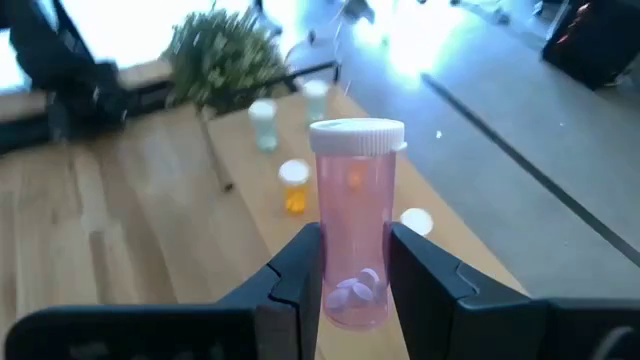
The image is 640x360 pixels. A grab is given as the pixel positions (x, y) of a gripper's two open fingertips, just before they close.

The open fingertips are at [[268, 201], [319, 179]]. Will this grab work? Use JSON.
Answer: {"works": true}

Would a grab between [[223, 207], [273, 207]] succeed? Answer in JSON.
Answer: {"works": false, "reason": "misses"}

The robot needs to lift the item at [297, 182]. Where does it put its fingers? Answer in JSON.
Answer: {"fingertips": [[272, 183], [319, 186]]}

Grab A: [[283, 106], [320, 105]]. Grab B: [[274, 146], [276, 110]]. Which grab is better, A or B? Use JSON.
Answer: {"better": "B", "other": "misses"}

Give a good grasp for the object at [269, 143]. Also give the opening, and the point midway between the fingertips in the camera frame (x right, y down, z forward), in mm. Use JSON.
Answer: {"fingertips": [[241, 127], [288, 124]], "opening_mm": 54, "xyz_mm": [-71, -62, 375]}

